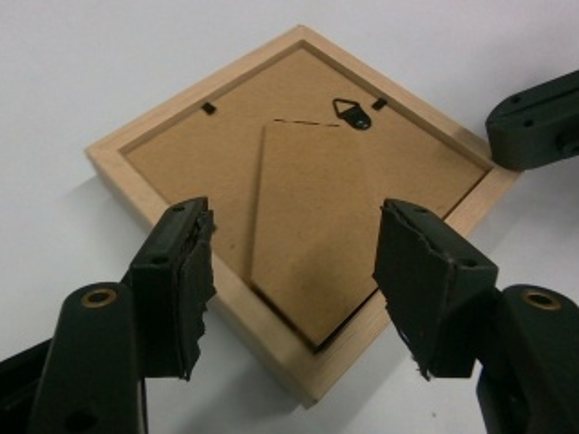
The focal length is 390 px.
am i right that the point at (380, 407) is further from camera than the point at (254, 114)
Return a boolean. -> False
Okay, the point at (9, 84) versus the point at (183, 346): which one's closer to the camera? -> Looks like the point at (183, 346).
What's the straight distance from the point at (543, 17) over to the point at (254, 114)? -> Close to 222 millimeters.
Quick one: depth of the point at (284, 163)? -> 148 millimeters, roughly.
